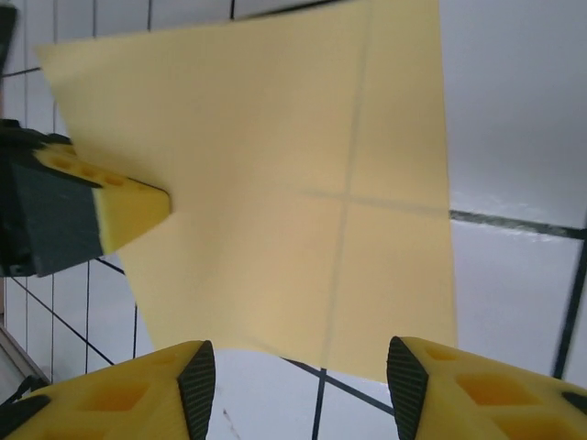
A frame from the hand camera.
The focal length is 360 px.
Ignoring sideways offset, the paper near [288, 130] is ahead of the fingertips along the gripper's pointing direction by 14.2 cm.
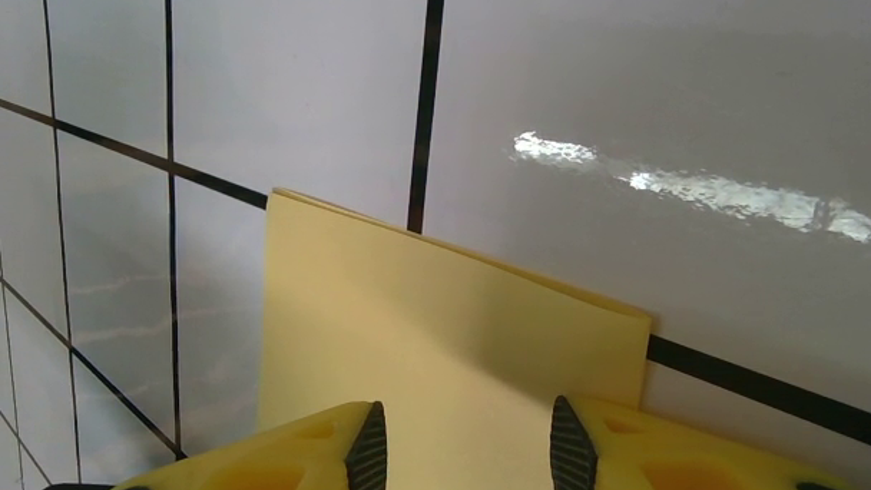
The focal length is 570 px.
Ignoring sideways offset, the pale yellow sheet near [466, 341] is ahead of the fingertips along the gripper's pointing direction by 1.6 cm.
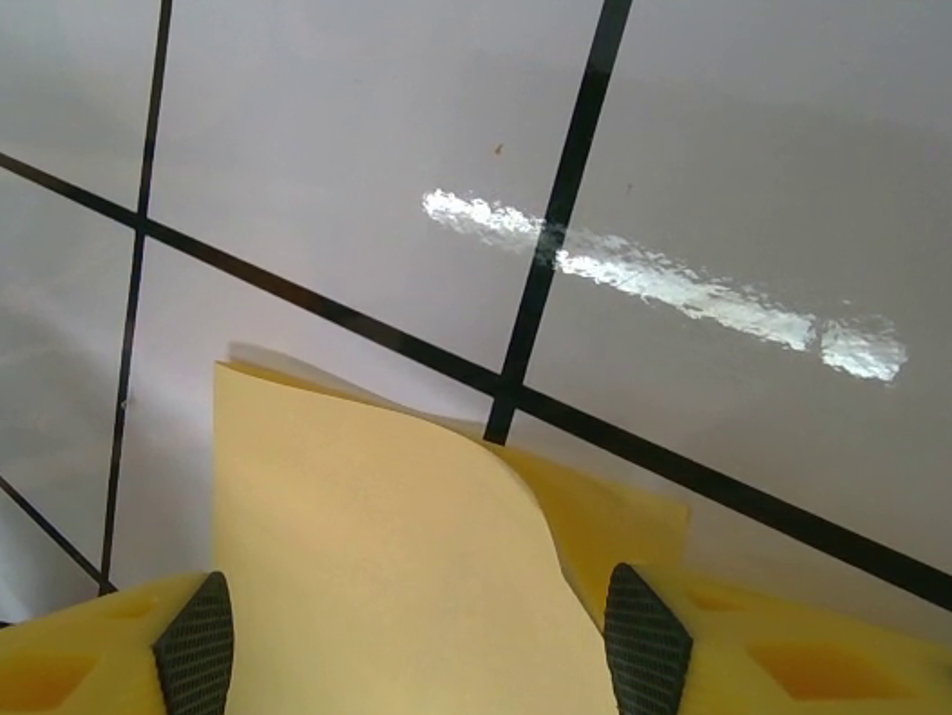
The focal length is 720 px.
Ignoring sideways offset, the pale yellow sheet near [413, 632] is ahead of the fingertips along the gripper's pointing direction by 2.4 cm.
